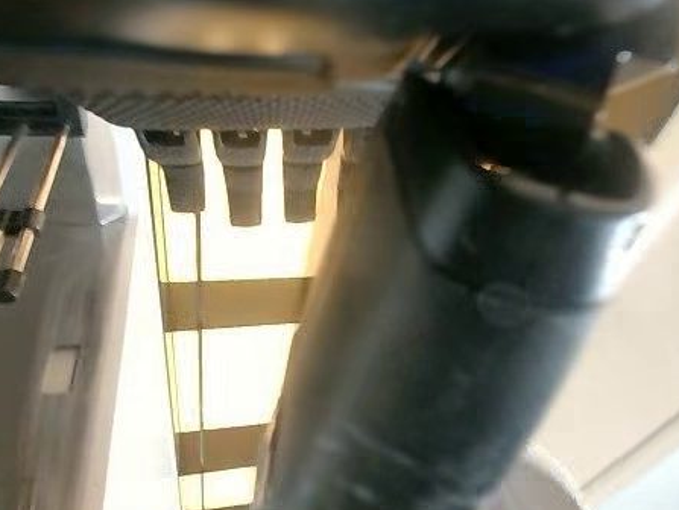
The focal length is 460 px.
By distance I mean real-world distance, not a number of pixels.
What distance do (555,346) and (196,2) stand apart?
0.185 feet

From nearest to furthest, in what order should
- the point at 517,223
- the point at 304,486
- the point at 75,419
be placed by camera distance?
the point at 517,223
the point at 304,486
the point at 75,419

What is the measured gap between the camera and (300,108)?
0.078 m

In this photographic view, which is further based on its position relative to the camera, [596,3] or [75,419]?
[75,419]

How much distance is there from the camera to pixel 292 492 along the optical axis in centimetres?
7.6

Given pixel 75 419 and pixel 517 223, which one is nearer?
pixel 517 223

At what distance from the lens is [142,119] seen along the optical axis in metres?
0.083

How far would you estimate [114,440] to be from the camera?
0.358 meters

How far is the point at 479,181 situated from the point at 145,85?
0.044m

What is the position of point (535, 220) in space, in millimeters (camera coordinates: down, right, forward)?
(-3, 20, 49)

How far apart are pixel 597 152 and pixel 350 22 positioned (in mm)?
30

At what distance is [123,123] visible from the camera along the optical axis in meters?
0.087

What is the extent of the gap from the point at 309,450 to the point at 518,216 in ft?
0.155

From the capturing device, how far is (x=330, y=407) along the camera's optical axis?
0.217 feet

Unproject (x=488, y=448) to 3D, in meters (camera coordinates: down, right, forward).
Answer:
(0.027, 0.020, 0.065)

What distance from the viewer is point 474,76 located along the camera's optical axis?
0.173 ft

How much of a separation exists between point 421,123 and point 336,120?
0.096ft

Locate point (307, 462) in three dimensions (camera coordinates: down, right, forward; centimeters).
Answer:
(3.3, -0.5, 7.2)

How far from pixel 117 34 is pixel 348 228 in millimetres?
36

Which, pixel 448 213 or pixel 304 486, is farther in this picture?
pixel 304 486

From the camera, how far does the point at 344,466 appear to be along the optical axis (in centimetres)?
6.9

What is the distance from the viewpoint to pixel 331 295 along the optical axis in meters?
0.064

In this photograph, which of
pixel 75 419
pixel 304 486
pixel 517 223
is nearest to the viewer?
pixel 517 223
